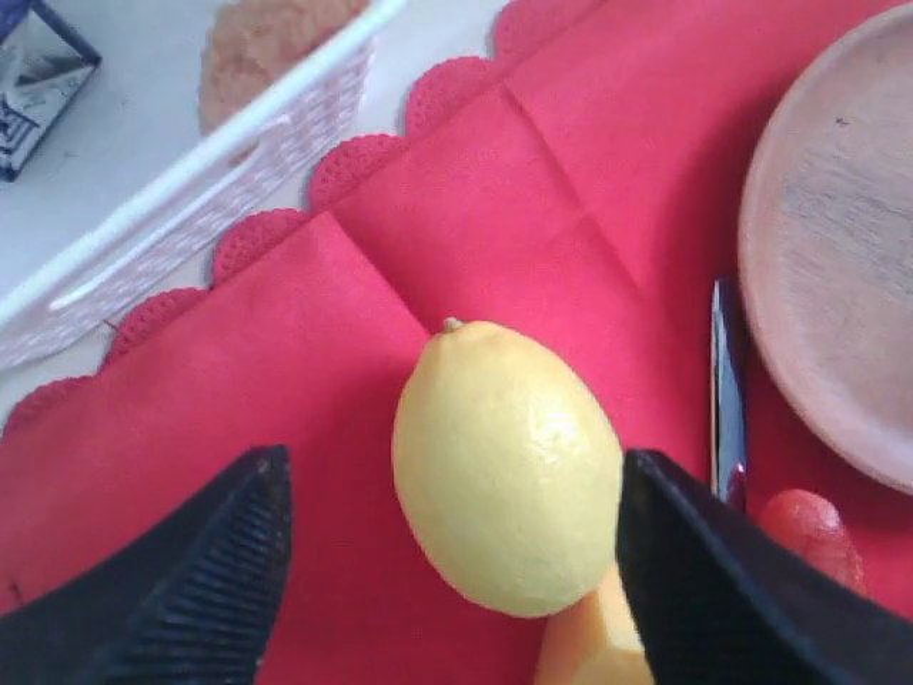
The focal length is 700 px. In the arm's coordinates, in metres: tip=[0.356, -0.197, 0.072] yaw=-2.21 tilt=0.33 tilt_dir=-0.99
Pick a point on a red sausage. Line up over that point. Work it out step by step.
Red sausage: pixel (801, 520)
Spot straight below the gripper: (441, 443)
Offset right in the image ≈ 0.098 m
Offset up in the image ≈ -0.028 m
Image right, in the arm's axes = (cos(yaw), sin(yaw)) = (cos(-2.21), sin(-2.21)) = (-0.597, -0.803)
Image up, in the arm's axes = (-sin(yaw), cos(yaw)) = (0.803, -0.597)
Move = offset right × image right + offset up × image up = 0.098 × (-0.597, -0.803) + (-0.028) × (0.803, -0.597) = (-0.081, -0.062) m
Target = tip + move = (0.356, -0.197) + (-0.081, -0.062) = (0.275, -0.259) m
Distance to move = √((-0.081)² + (-0.062)²) = 0.102 m
Lined up before the move (within 0.02 m)? 0.102 ≥ 0.02, so no
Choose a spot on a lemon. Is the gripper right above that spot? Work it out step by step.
Lemon: pixel (508, 450)
Spot straight below the gripper: (441, 443)
Offset right in the image ≈ 0.015 m
Offset up in the image ≈ -0.001 m
Image right, in the arm's axes = (cos(yaw), sin(yaw)) = (cos(-2.21), sin(-2.21)) = (-0.597, -0.803)
Image up, in the arm's axes = (-sin(yaw), cos(yaw)) = (0.803, -0.597)
Move = offset right × image right + offset up × image up = 0.015 × (-0.597, -0.803) + (-0.001) × (0.803, -0.597) = (-0.010, -0.011) m
Target = tip + move = (0.356, -0.197) + (-0.010, -0.011) = (0.346, -0.208) m
Distance to move = √((-0.010)² + (-0.011)²) = 0.015 m
Lined up (within 0.02 m)? 0.015 < 0.02, so yes
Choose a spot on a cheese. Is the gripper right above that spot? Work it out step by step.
Cheese: pixel (591, 642)
Spot straight below the gripper: (441, 443)
Offset right in the image ≈ 0.037 m
Offset up in the image ≈ -0.052 m
Image right, in the arm's axes = (cos(yaw), sin(yaw)) = (cos(-2.21), sin(-2.21)) = (-0.597, -0.803)
Image up, in the arm's axes = (-sin(yaw), cos(yaw)) = (0.803, -0.597)
Move = offset right × image right + offset up × image up = 0.037 × (-0.597, -0.803) + (-0.052) × (0.803, -0.597) = (-0.064, 0.001) m
Target = tip + move = (0.356, -0.197) + (-0.064, 0.001) = (0.292, -0.196) m
Distance to move = √((-0.064)² + 0.001²) = 0.064 m
Lined up (within 0.02 m)? 0.064 ≥ 0.02, so no
